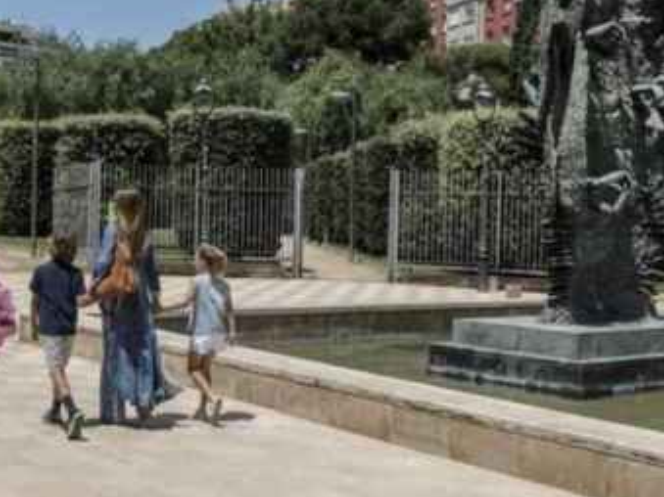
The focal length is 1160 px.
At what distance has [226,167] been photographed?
27636mm

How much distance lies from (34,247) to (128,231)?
687 inches

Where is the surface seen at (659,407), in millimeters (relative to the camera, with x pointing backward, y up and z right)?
(-9346, -1245, 2532)

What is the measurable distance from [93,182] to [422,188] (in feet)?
25.3

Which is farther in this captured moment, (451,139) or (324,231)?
(324,231)

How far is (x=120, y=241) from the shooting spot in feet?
27.8

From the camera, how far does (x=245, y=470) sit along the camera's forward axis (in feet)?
23.0

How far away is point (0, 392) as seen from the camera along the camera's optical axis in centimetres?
965

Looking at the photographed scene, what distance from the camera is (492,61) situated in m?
68.5

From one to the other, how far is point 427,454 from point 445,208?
16629 millimetres

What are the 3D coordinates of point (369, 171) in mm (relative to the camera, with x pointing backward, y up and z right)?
(-30325, 2017, 923)

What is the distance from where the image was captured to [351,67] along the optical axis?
53.6m

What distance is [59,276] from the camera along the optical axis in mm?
8441

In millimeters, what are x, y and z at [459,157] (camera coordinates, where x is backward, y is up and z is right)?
(-26672, 2075, 2846)

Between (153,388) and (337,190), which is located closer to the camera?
(153,388)

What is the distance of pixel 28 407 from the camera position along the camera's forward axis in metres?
9.02

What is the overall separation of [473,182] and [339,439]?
17873 millimetres

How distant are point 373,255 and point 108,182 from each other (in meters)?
8.81

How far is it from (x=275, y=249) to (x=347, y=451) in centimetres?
1768

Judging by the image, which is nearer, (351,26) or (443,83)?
(443,83)

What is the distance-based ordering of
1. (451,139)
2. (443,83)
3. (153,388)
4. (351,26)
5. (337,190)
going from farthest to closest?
(351,26), (443,83), (337,190), (451,139), (153,388)

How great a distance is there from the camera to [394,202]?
76.2ft

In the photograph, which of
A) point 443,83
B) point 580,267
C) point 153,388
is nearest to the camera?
point 153,388
